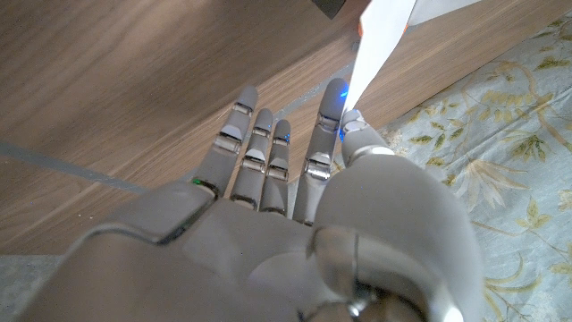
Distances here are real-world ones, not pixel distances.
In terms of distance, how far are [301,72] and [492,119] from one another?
1.524 ft

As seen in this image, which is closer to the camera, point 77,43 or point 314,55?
point 77,43

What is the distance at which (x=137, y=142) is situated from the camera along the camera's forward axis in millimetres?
269

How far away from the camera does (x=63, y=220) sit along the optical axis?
318mm

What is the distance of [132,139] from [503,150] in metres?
0.675

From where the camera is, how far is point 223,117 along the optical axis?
0.298 metres

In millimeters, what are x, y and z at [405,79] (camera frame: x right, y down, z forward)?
(244, -173, 420)

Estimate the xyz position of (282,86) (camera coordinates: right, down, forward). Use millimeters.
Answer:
(-10, -114, 300)

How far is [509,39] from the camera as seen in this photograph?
481 millimetres

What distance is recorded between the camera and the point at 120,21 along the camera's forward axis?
174 mm

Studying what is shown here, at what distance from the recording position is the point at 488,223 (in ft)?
1.288

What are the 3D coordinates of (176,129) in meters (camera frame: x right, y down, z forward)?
(-0.159, -0.050, 0.279)

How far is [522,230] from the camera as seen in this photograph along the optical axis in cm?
37.2

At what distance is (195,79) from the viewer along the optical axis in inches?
9.36

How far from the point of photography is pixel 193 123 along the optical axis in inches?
11.17

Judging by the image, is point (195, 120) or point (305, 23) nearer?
point (305, 23)

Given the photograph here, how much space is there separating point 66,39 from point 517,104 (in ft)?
2.427

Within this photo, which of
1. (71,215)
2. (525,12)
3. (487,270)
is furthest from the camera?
(525,12)

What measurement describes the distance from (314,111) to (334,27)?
0.135 m

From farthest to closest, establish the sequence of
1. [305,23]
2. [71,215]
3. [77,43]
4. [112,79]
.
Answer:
[71,215] → [305,23] → [112,79] → [77,43]

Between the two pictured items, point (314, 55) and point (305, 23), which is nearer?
point (305, 23)

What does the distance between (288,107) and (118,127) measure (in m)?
0.234

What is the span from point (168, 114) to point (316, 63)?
0.710 ft
